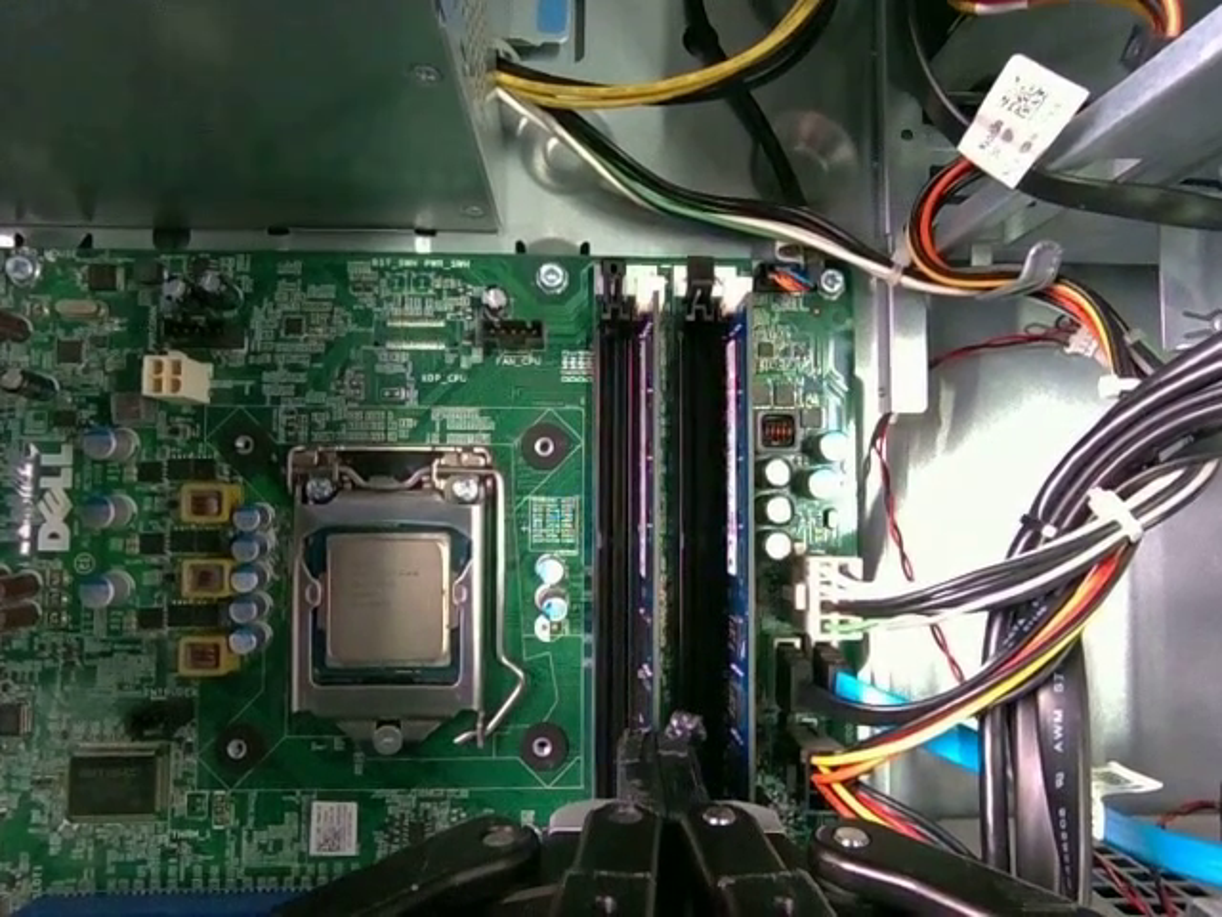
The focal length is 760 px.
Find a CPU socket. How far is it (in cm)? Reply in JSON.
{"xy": [396, 526], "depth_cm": 18.5}
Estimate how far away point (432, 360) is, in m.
0.19
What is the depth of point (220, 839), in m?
0.18
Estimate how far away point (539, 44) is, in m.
0.21
